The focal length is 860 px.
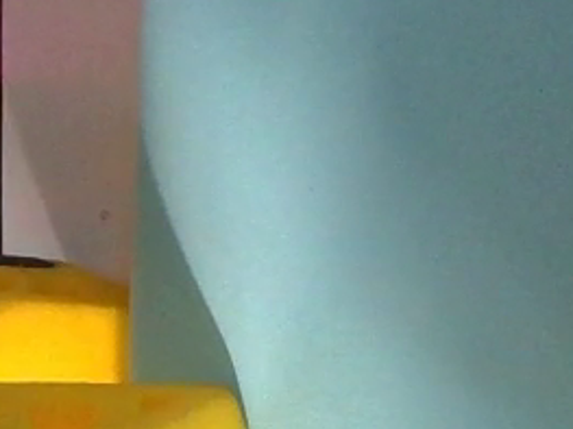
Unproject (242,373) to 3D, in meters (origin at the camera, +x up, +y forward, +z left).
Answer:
(-0.026, 0.139, 0.007)

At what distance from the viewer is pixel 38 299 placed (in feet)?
0.507

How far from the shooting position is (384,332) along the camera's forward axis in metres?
0.119

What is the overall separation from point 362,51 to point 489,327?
1.57 inches

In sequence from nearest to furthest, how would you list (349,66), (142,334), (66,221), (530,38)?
(530,38)
(349,66)
(142,334)
(66,221)

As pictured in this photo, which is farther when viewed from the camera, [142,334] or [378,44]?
[142,334]

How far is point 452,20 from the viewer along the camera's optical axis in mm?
105

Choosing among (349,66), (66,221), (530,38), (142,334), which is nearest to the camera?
(530,38)

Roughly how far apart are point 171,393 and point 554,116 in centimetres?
6.7

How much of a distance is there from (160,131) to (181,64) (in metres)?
0.014

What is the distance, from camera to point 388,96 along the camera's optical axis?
0.114 m

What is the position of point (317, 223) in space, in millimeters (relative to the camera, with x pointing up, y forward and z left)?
(-1, 125, -4)

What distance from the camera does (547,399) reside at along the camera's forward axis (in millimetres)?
100

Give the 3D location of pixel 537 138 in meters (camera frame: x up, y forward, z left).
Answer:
(0.009, 0.098, -0.029)

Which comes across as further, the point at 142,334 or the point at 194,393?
the point at 142,334

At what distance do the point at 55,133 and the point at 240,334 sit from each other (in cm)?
8.2

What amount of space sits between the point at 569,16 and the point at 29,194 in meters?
0.152

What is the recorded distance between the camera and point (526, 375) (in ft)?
0.334

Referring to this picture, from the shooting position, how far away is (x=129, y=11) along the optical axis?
166mm

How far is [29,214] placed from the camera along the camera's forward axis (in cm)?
21.3

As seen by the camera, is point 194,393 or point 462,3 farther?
point 194,393

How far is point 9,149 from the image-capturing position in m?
0.219
